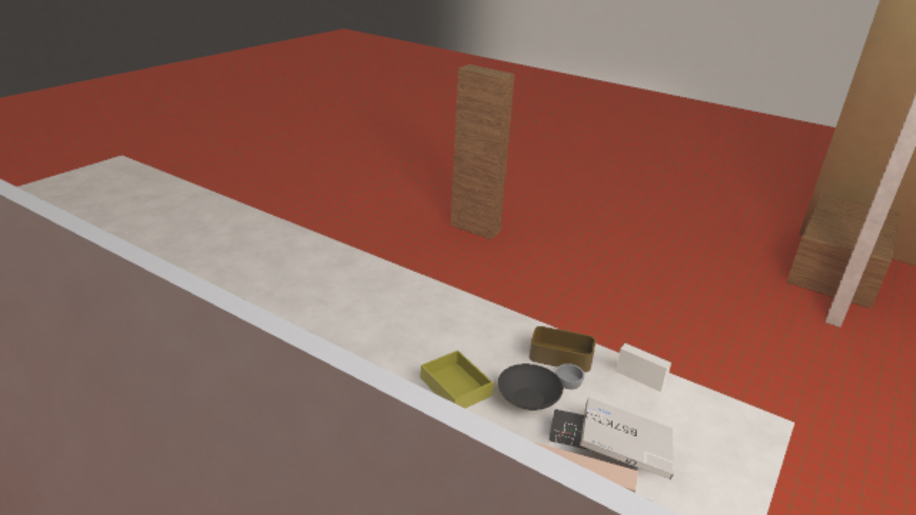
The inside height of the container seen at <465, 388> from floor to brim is 3 cm.
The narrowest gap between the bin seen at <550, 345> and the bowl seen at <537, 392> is 5 cm.
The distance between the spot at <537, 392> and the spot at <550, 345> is 14 cm.
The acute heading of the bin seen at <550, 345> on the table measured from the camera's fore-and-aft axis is 76 degrees.
